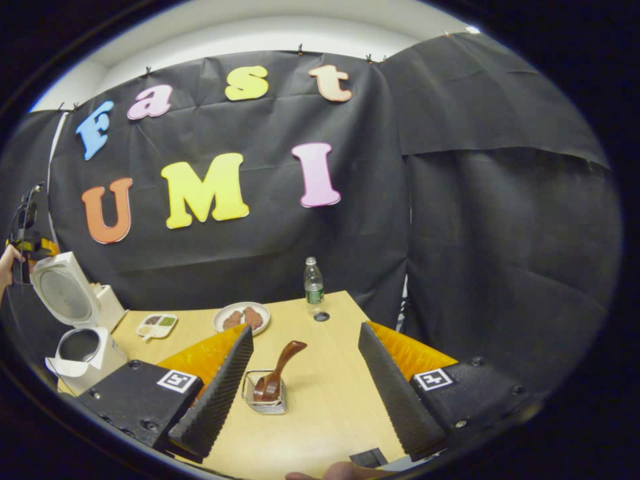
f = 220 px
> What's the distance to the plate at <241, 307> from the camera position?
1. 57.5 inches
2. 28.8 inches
2
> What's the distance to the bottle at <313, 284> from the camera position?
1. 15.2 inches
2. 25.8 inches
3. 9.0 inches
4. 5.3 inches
2
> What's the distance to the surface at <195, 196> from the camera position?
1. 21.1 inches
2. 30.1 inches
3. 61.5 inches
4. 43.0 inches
2
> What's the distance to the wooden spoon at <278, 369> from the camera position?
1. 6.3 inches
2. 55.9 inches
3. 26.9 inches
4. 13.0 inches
4
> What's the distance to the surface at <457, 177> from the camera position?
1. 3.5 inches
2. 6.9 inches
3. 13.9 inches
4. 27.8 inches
4
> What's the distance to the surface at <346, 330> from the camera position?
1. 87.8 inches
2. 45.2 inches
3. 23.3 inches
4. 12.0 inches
3
